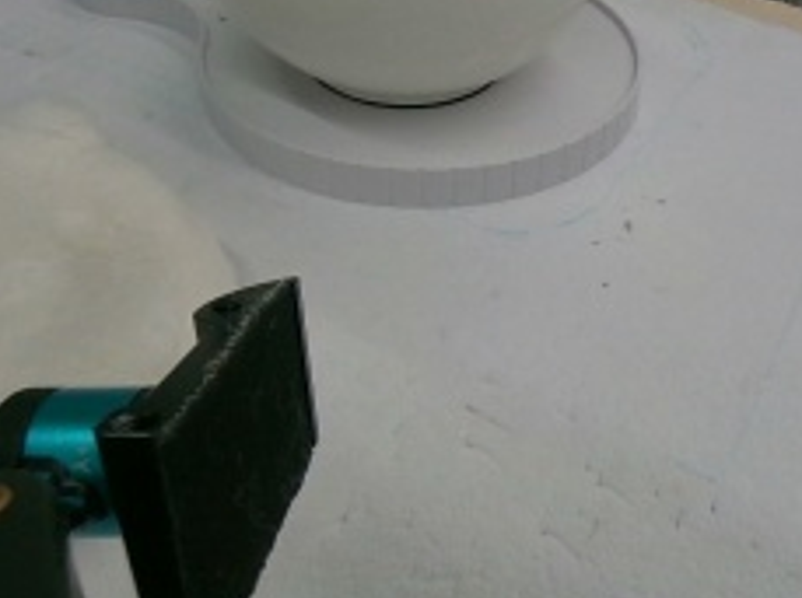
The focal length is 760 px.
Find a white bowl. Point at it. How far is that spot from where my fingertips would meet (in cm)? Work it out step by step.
Where the fingertips would meet: at (574, 410), depth ≈ 11.2 cm
White bowl: at (408, 26), depth ≈ 21.8 cm
Ahead = object depth - fingertip depth = 21.8 - 11.2 = 10.6 cm
Right of the fingertips ≈ -3.9 cm
Down from the fingertips ≈ -10.4 cm
Distance = sqrt(ahead^2 + right^2 + down^2) = sqrt(10.6^2 + (-3.9)^2 + (-10.4)^2) = 15.4 cm
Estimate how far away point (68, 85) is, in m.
0.283
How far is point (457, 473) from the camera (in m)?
0.184
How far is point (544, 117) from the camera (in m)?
0.266
